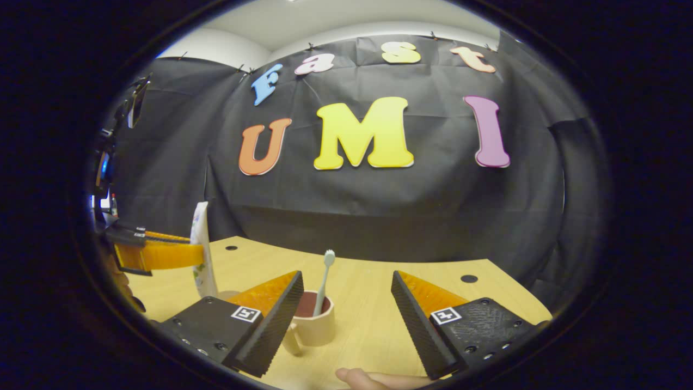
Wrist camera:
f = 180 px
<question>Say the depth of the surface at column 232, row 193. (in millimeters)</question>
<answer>744 mm from the camera.</answer>
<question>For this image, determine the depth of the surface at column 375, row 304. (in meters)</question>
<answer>I'd say 0.299 m.</answer>
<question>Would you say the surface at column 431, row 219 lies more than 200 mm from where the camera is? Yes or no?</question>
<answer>Yes.</answer>
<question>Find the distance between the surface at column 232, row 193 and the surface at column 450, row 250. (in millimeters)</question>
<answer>Best guess: 979 mm.</answer>
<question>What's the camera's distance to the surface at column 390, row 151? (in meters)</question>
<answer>Depth: 0.534 m.</answer>
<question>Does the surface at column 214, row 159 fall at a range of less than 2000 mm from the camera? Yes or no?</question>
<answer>Yes.</answer>
